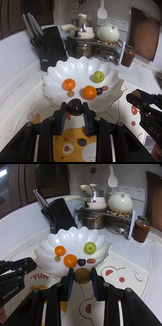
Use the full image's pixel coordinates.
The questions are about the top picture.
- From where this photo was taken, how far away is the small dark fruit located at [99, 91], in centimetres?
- Looks like 26.0 cm.
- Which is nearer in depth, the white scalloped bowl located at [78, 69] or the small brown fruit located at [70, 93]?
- Closer: the small brown fruit
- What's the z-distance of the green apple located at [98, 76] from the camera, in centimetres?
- Roughly 29.6 cm.
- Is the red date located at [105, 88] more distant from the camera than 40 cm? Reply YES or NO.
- NO
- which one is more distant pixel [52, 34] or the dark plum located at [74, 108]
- I think pixel [52, 34].
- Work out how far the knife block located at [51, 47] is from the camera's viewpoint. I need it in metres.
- Its depth is about 0.311 m.
